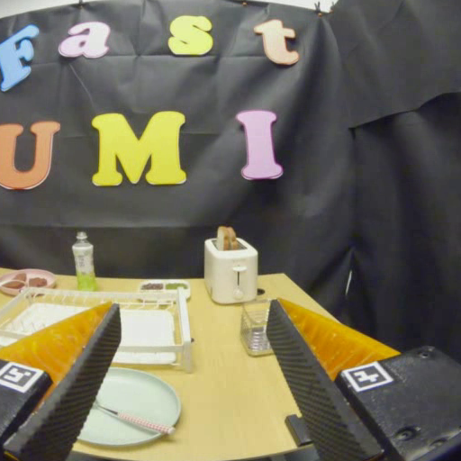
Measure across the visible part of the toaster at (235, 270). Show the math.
Real span ≈ 13.7 cm
Endpoints: (204, 270), (257, 270)
Span in pixels = 257 − 204 = 53 px
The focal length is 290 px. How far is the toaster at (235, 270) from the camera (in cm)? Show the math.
Depth = focal length × real span ÷ span in pixels = 290 × 13.7 ÷ 53 = 75.0 cm
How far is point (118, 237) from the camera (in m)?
1.010
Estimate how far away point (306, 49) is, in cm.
108.0
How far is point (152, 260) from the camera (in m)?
1.023
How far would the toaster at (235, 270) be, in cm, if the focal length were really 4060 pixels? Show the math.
Depth = focal length × real span ÷ span in pixels = 4060 × 13.7 ÷ 53 = 1049.5 cm
